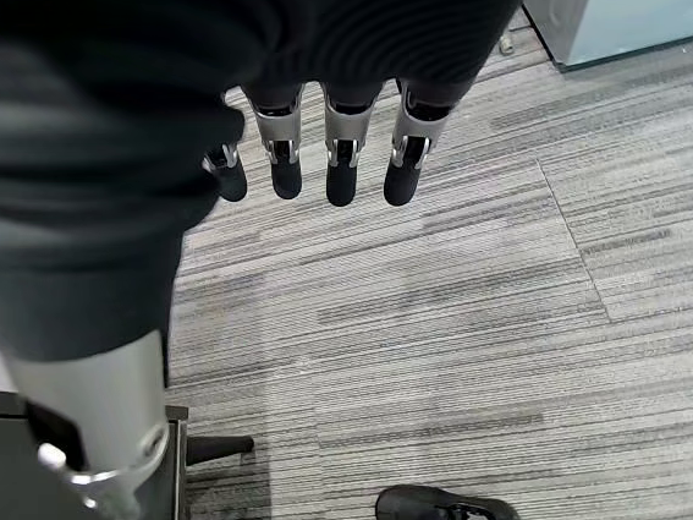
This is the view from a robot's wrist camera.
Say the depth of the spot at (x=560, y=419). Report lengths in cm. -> 54 cm
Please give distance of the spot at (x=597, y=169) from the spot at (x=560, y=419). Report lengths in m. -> 0.40 m
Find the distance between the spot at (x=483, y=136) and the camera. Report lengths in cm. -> 76 cm
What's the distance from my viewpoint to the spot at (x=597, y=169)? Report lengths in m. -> 0.68 m
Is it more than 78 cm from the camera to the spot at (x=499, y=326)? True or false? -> false
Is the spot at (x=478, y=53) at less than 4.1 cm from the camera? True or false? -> false
